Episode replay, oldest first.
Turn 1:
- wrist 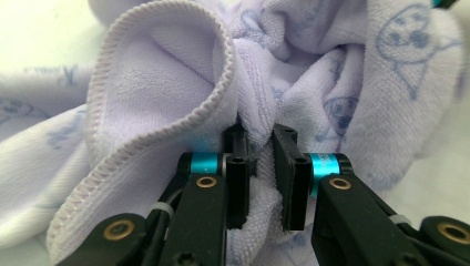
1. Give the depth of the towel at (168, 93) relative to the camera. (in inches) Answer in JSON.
{"estimate_in": 3.9}
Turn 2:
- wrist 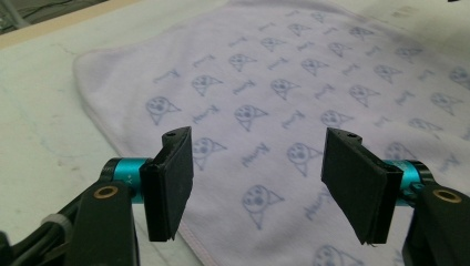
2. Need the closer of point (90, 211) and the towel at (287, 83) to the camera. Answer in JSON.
{"estimate": "point (90, 211)"}
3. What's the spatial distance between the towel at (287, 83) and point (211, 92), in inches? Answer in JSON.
{"estimate_in": 3.1}
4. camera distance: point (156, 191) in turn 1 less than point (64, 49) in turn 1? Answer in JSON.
{"estimate": true}
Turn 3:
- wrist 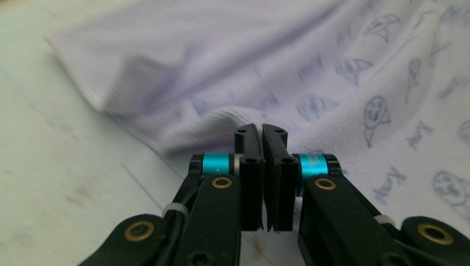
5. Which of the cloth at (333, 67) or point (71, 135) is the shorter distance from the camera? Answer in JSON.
{"estimate": "point (71, 135)"}
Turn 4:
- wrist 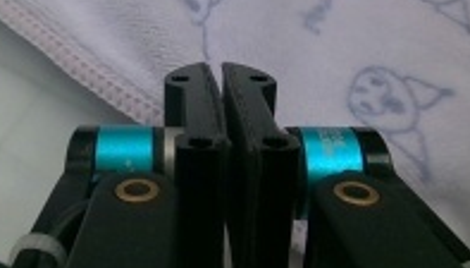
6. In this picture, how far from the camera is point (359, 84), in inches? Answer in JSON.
{"estimate_in": 5.2}
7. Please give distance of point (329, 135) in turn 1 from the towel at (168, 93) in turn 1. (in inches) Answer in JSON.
{"estimate_in": 3.2}
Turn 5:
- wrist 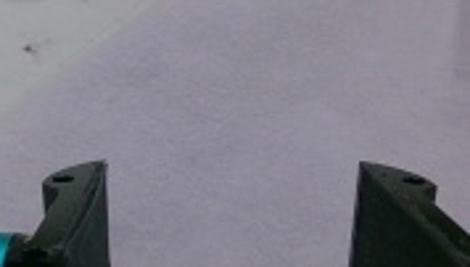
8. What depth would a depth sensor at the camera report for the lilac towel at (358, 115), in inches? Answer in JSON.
{"estimate_in": 9.4}
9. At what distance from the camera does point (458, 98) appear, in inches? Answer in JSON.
{"estimate_in": 9.9}
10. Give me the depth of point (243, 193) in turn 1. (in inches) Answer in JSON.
{"estimate_in": 3.2}
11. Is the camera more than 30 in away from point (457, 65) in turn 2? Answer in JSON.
{"estimate": false}
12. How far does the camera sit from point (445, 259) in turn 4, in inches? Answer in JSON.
{"estimate_in": 2.5}
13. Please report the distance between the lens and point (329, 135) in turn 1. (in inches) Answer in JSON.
{"estimate_in": 4.8}
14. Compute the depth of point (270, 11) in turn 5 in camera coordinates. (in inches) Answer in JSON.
{"estimate_in": 10.6}
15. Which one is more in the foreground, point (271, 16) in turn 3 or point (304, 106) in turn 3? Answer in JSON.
{"estimate": "point (304, 106) in turn 3"}
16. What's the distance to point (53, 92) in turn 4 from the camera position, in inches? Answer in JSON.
{"estimate_in": 5.0}
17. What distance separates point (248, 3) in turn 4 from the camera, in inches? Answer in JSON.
{"estimate_in": 6.0}
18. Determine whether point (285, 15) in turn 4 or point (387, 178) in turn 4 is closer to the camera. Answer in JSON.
{"estimate": "point (387, 178) in turn 4"}
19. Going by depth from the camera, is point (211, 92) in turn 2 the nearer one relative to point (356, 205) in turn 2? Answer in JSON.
{"estimate": false}
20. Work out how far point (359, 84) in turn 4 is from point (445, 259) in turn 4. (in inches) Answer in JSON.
{"estimate_in": 2.9}
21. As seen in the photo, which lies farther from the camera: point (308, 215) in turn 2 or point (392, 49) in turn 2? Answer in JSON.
{"estimate": "point (392, 49) in turn 2"}
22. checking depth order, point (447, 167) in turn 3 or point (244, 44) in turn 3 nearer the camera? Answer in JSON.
{"estimate": "point (447, 167) in turn 3"}
